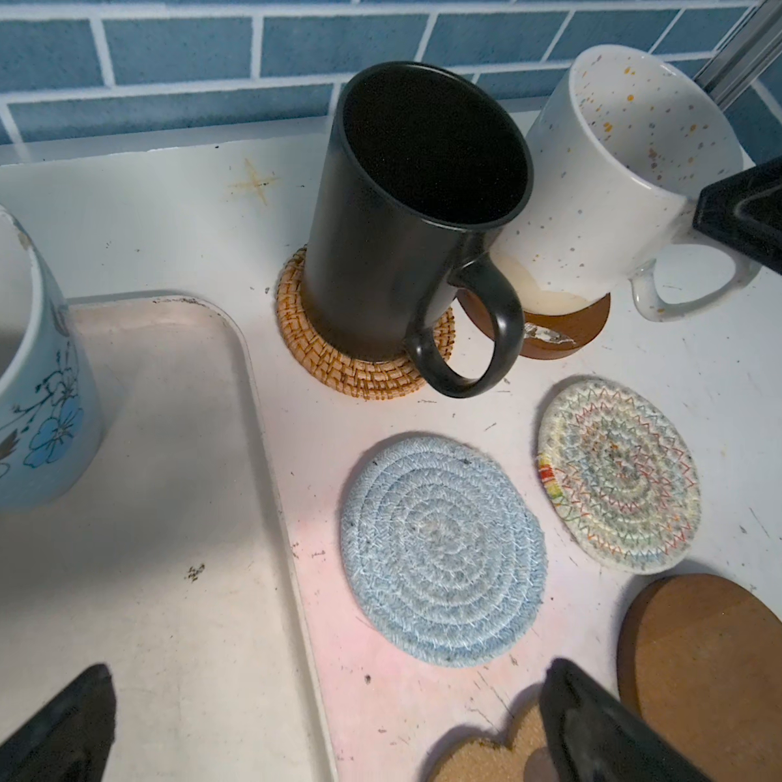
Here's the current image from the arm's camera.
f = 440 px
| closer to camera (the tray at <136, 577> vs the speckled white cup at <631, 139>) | the tray |
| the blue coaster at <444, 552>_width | 10.4 cm |
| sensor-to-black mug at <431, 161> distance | 21.4 cm |
